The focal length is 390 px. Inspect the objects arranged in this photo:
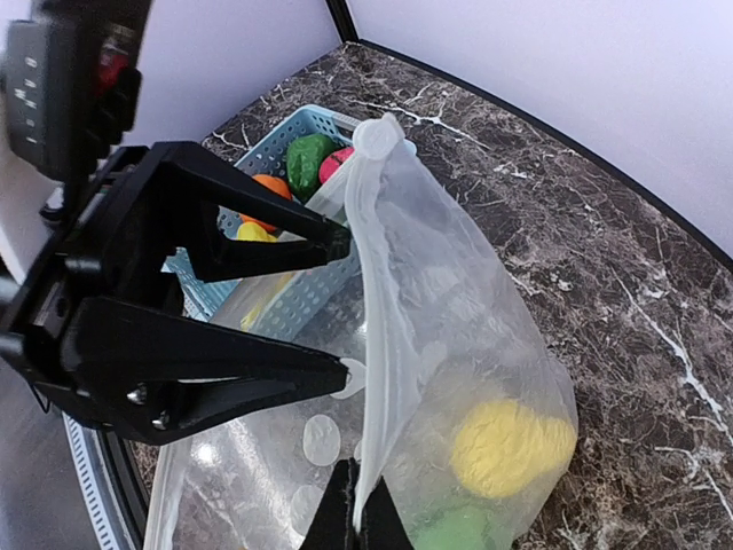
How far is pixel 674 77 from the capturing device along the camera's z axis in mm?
273

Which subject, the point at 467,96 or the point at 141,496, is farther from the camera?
the point at 467,96

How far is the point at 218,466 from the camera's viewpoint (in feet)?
1.230

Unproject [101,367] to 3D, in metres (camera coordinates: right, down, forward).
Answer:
(-0.064, 0.023, 0.082)

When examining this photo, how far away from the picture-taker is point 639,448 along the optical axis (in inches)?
10.76

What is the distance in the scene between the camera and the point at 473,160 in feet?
1.584

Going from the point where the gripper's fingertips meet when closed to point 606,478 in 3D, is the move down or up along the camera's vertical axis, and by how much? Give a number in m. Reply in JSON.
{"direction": "down", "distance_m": 0.131}

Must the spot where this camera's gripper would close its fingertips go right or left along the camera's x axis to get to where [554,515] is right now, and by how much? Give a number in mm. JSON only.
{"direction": "right", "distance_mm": 176}

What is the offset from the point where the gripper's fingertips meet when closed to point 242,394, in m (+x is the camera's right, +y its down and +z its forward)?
(-0.037, -0.013, 0.026)

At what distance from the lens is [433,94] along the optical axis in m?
0.571

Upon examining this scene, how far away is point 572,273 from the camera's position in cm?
37.5

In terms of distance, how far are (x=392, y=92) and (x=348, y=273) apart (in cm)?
34.9

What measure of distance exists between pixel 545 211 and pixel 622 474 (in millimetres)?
298

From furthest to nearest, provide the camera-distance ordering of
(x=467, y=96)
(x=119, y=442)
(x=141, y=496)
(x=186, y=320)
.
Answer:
(x=467, y=96), (x=119, y=442), (x=141, y=496), (x=186, y=320)

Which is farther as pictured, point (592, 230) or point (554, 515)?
point (592, 230)

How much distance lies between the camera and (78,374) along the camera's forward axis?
0.261ft

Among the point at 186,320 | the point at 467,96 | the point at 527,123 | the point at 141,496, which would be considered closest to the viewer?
the point at 186,320

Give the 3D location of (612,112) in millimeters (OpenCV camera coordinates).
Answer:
(312, -198, 380)

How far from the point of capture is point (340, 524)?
2.53 inches

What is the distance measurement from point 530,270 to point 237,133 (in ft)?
1.834

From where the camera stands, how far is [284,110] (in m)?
0.666

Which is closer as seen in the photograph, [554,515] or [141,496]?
[554,515]

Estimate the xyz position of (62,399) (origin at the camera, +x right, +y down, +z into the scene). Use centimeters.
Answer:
(-9.4, 3.9, 9.7)

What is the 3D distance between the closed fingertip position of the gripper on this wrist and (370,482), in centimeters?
1.8

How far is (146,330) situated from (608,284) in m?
0.415

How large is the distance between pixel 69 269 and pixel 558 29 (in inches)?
20.20

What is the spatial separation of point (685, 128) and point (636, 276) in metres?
0.176
